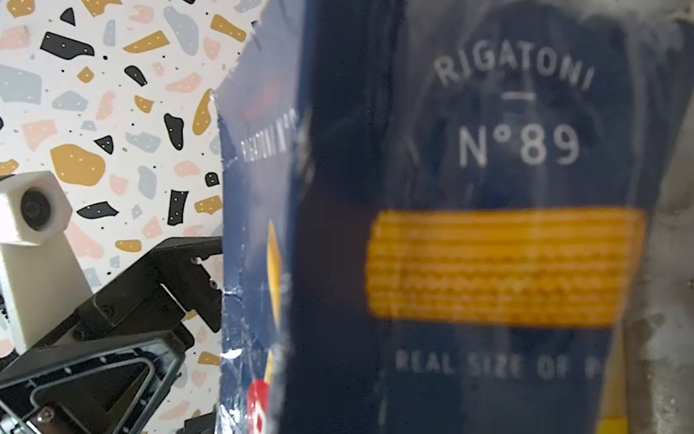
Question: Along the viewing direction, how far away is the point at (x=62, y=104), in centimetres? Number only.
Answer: 72.0

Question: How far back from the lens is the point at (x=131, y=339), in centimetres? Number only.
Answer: 23.0

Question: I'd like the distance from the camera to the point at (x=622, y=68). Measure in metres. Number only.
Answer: 0.049

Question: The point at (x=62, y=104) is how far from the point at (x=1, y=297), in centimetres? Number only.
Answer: 50.8

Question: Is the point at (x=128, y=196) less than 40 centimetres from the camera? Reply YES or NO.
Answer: NO

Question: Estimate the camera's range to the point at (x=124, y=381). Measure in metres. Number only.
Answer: 0.245

